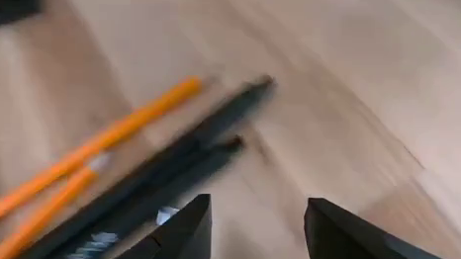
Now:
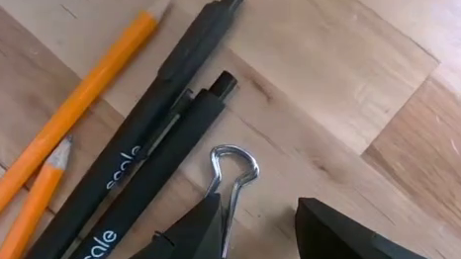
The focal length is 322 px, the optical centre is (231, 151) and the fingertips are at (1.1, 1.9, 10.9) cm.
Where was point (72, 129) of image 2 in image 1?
[114, 146]
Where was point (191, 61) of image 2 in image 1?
[216, 122]
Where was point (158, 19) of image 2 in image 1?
[204, 86]
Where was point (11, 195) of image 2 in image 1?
[52, 180]
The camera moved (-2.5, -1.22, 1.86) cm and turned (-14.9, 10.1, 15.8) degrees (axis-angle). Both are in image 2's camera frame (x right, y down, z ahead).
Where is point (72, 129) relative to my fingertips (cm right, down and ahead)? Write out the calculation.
In image 1: (114, 146)
Lens distortion: small
Corrected for the turn = (114, 146) rotated by (14.9, -10.1, -15.8) degrees = (32, 102)
Parallax in x = 32 - 72 = -40 px
Pixels from centre = 32 - 231 = -199 px
Depth = (focal length · move right - pixels from centre · move ahead) / parallax = (322 · (-2.5) - (-199) · 1.86) / (-40) = (-805 - (-370.14)) / (-40) = -434.86 / (-40) = 10.9 cm
Right of the camera = (x - centre x) · depth / focal length = (72 - 231) · 10.9 / 322 = -5.4 cm
Down from the camera = (y - centre y) · depth / focal length = (129 - 151) · 10.9 / 322 = -0.7 cm
From the fingertips = (right, down, depth) - fingertips = (-5.4, -0.7, 10.9) - (1.1, 1.9, 10.9) = (-6.5, -2.6, 0.0) cm
If I closed now, would that point be between the fingertips? no
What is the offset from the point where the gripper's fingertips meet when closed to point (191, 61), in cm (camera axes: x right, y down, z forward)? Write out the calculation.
In image 1: (216, 122)
Lens distortion: small
Corrected for the turn = (216, 122) rotated by (14.9, -10.1, -15.8) degrees = (136, 46)
Parallax in x = 136 - 191 = -55 px
Pixels from centre = 136 - 231 = -95 px
Depth = (focal length · move right - pixels from centre · move ahead) / parallax = (322 · (-2.5) - (-95) · 1.86) / (-55) = (-805 - (-176.7)) / (-55) = -628.3 / (-55) = 11.4 cm
Right of the camera = (x - centre x) · depth / focal length = (191 - 231) · 11.4 / 322 = -1.4 cm
Down from the camera = (y - centre y) · depth / focal length = (61 - 151) · 11.4 / 322 = -3.2 cm
From the fingertips = (right, down, depth) - fingertips = (-1.4, -3.2, 11.4) - (1.1, 1.9, 10.9) = (-2.5, -5.1, 0.5) cm
If I closed now, would that point be between the fingertips? no
